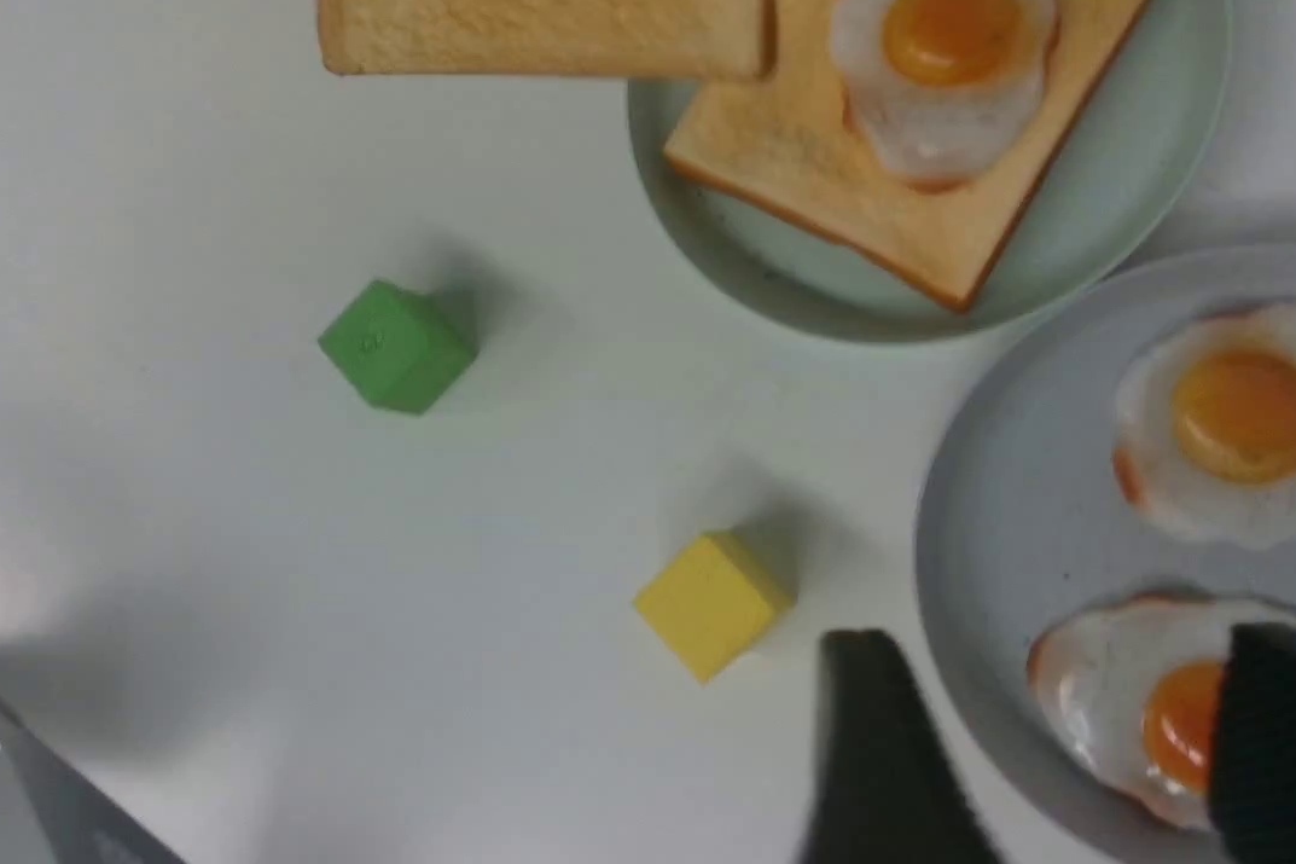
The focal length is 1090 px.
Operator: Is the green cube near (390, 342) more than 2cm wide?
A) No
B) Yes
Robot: B
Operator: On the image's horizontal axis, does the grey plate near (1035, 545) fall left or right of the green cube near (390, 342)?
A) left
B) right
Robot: B
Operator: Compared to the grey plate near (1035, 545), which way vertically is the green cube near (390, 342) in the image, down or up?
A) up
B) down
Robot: A
